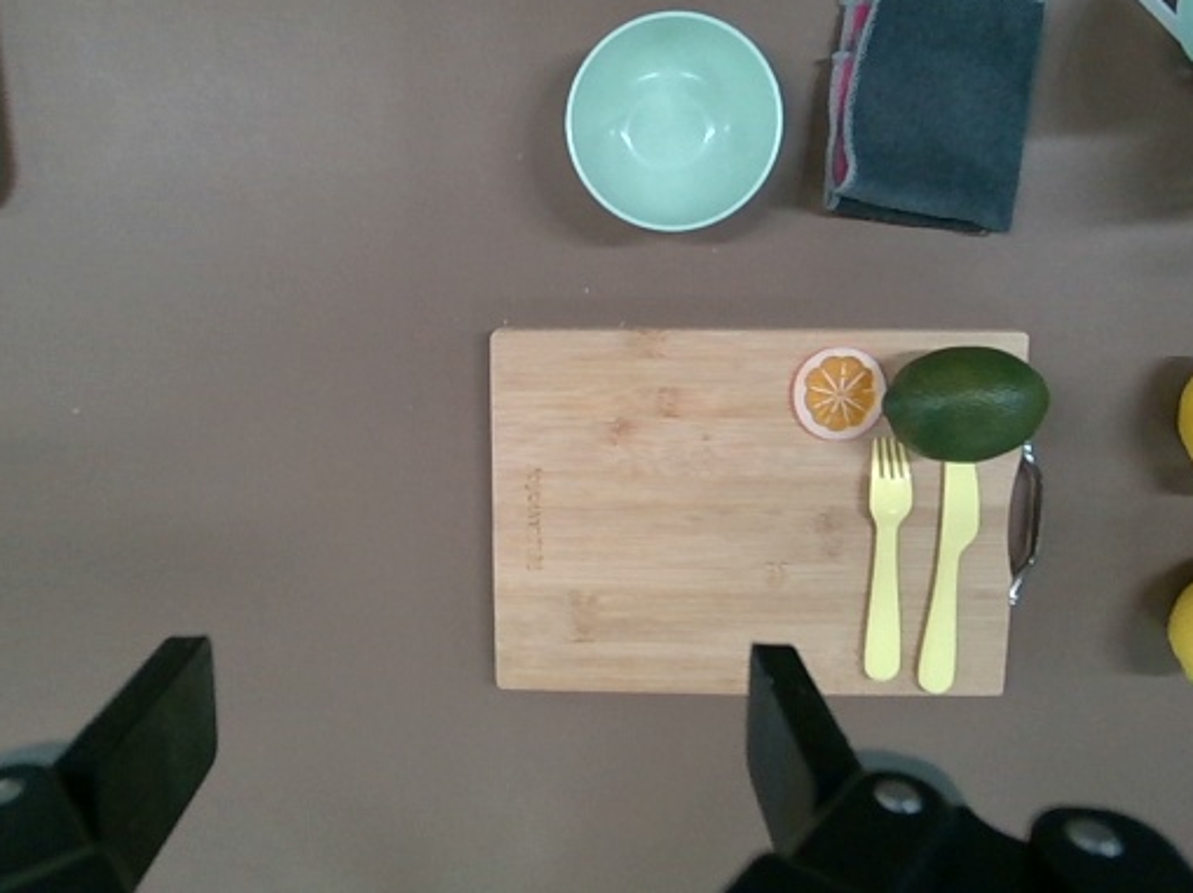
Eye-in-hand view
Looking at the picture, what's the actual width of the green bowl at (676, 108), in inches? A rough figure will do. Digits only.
5
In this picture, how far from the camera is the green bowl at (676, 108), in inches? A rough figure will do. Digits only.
21
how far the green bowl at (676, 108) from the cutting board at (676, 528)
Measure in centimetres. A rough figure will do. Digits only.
26
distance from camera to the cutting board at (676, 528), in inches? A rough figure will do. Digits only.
23
